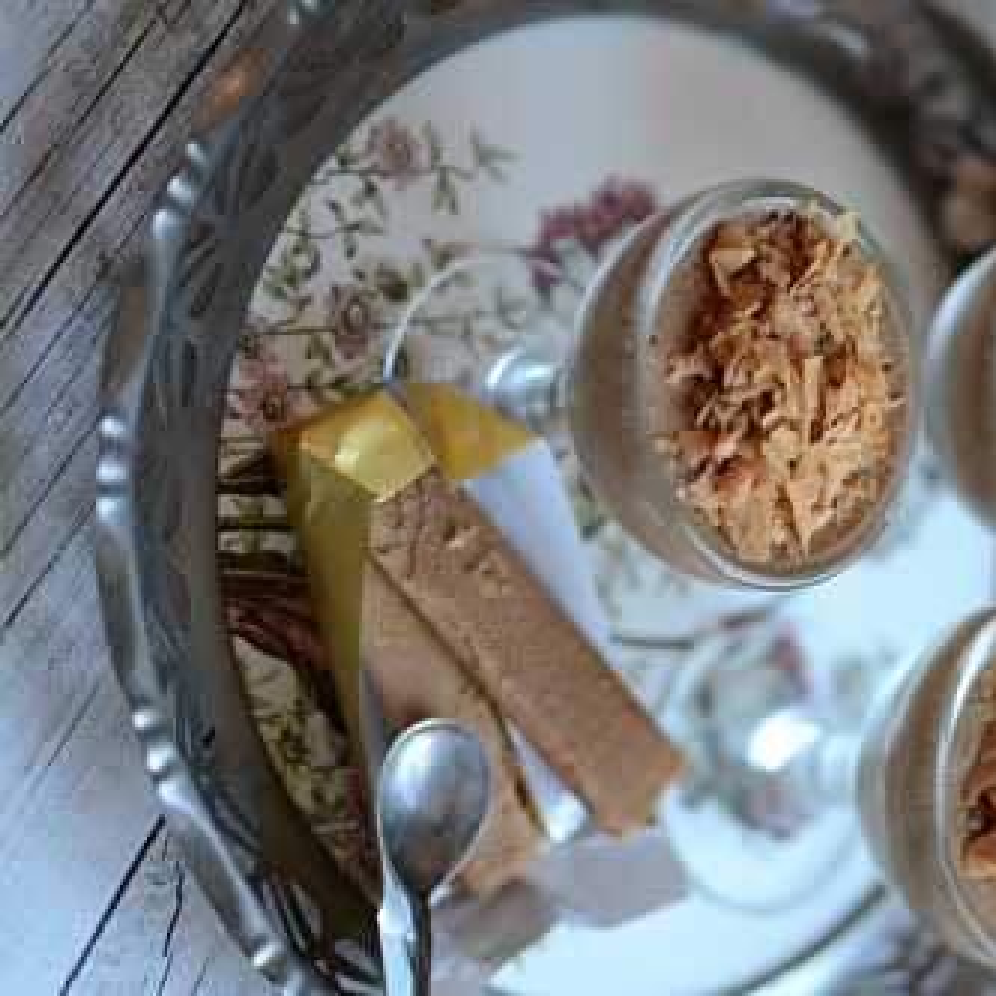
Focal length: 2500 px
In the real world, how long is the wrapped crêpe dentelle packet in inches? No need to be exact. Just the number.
4
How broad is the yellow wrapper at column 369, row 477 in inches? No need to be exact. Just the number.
2
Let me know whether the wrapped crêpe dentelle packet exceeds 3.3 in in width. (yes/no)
No
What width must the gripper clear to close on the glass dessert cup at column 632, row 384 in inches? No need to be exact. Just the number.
3
